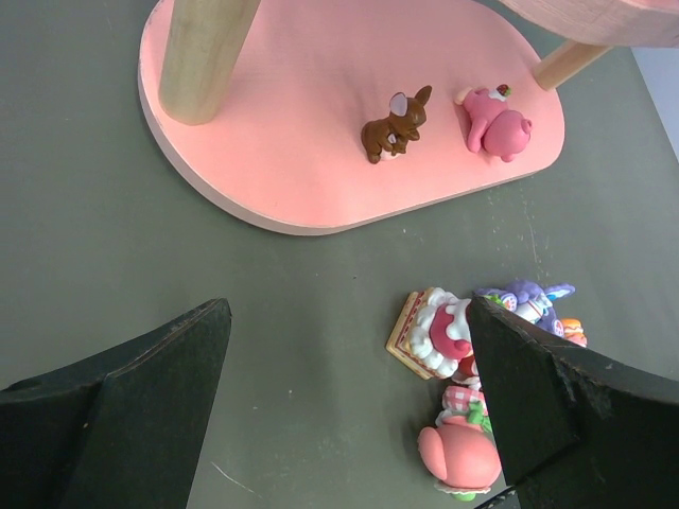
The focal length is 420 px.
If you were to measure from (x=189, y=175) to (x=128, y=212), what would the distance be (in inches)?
1.46

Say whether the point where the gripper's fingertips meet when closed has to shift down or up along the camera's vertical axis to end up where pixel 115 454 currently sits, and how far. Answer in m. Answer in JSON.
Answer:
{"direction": "down", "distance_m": 0.019}

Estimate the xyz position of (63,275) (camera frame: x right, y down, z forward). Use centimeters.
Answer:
(-13.2, 0.9, 19.3)

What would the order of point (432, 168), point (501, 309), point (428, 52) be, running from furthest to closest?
point (428, 52) > point (432, 168) > point (501, 309)

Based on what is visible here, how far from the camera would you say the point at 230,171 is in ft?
0.718

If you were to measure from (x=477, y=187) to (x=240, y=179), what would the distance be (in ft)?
0.614

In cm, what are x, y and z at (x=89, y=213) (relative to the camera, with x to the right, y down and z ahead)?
(-12.8, -2.1, 20.5)

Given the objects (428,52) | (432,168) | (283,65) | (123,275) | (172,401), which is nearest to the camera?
(172,401)

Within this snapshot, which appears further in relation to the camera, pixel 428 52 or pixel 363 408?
pixel 428 52

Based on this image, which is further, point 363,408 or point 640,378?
point 363,408

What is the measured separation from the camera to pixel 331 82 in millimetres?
272

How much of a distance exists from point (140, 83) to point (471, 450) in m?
0.270

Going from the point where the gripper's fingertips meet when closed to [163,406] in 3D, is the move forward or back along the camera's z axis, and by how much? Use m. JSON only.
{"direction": "back", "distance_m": 0.051}

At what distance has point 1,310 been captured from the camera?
0.178m

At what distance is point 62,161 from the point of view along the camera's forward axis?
20.6cm

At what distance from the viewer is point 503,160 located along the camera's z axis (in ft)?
1.064

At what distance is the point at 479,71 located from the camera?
36.2 centimetres

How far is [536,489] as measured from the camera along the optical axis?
0.312ft

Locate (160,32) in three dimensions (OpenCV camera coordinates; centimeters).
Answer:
(-9.9, -12.0, 22.0)

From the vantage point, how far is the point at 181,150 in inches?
8.21

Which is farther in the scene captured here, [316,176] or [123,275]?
[316,176]

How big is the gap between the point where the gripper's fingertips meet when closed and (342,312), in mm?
113

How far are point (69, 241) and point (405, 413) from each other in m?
0.212

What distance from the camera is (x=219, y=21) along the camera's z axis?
0.507 feet

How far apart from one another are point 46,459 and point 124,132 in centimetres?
20.4

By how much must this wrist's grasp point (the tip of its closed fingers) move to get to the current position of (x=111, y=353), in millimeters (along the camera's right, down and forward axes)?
(-55, 4, -55)
